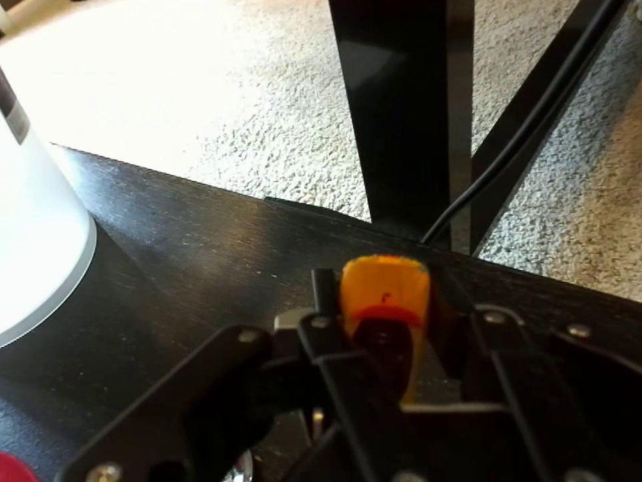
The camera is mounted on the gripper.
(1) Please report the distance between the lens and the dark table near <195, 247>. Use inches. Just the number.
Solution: 14.1
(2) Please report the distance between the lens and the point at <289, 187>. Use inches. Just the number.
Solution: 41.8
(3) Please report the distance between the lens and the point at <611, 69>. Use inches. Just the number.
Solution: 41.5
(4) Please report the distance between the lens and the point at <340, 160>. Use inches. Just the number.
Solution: 42.4
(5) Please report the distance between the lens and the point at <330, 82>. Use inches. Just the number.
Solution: 50.2
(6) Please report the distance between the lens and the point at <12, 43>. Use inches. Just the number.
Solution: 80.2
